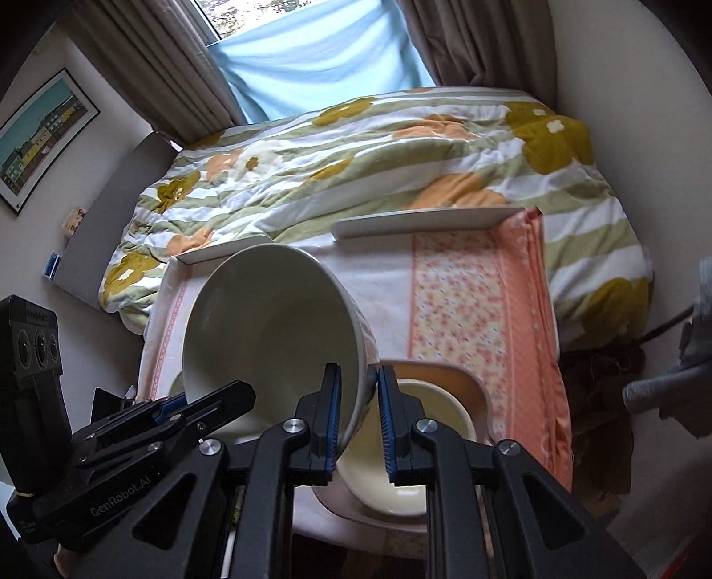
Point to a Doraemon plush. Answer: I can't see the Doraemon plush here.
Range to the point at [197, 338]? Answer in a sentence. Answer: Measured from the camera, the point at [197, 338] is 0.136 m away.
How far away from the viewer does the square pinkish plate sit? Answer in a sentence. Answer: The distance between the lens and the square pinkish plate is 0.200 m.
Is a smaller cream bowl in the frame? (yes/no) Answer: yes
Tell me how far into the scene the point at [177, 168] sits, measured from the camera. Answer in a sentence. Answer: The camera sees the point at [177, 168] at a depth of 1.134 m.
